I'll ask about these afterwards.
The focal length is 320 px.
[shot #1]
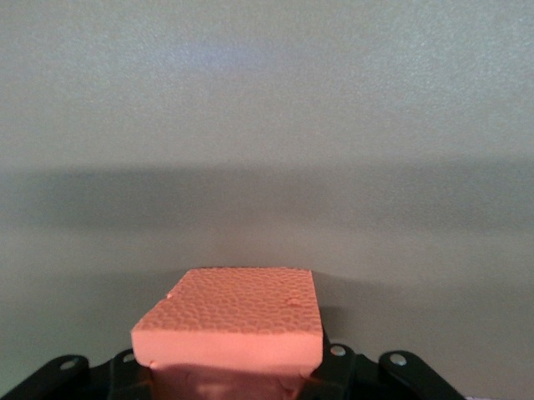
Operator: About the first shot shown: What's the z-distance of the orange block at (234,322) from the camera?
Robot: 109 mm.
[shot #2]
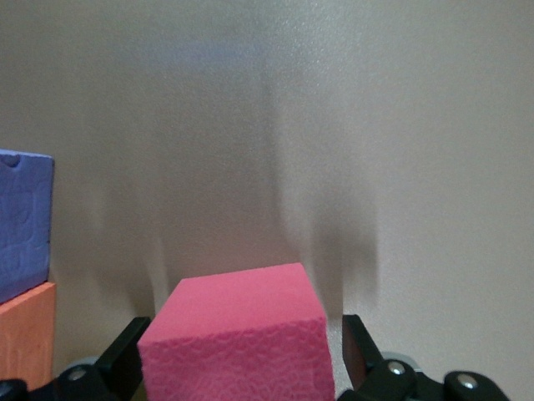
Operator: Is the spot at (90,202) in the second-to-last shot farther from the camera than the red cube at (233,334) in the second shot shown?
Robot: Yes.
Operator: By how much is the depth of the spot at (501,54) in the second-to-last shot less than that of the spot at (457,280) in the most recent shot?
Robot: 34 mm.
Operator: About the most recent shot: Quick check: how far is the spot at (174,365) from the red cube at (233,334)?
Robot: 20 mm.
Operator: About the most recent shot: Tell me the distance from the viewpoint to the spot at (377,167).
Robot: 153 mm.
